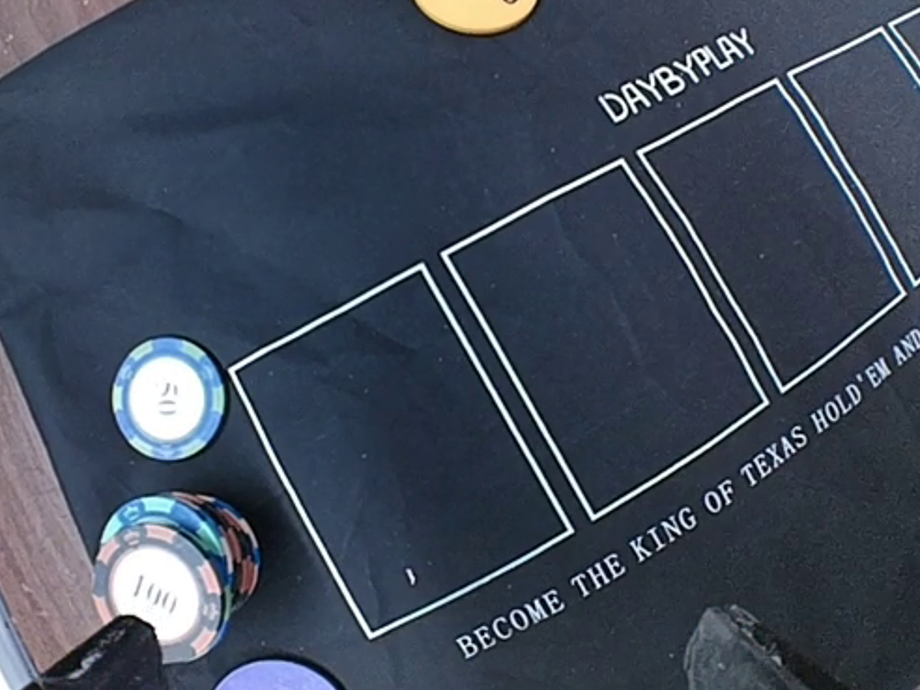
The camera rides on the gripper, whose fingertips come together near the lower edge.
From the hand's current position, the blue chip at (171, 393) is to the left.
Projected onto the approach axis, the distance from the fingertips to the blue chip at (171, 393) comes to 10.4 cm.
